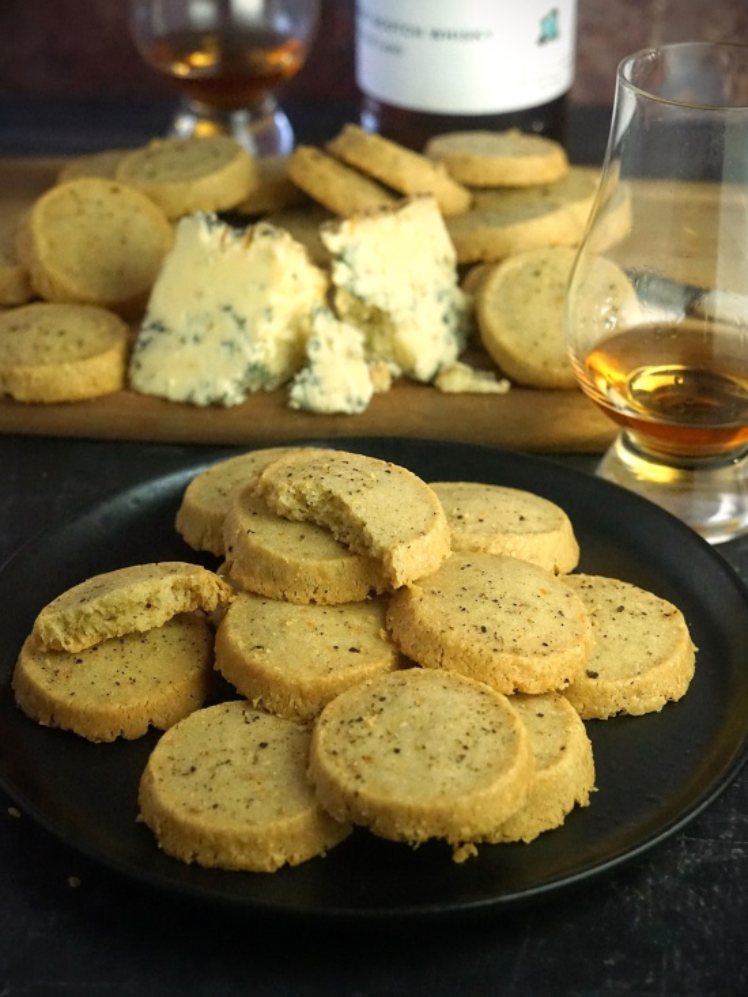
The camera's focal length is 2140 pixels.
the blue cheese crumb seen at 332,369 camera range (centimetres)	61.8
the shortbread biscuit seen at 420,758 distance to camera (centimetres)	45.0
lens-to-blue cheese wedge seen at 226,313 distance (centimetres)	61.9
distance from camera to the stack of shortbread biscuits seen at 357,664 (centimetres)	47.5
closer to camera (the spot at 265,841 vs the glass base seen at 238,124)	spot at 265,841
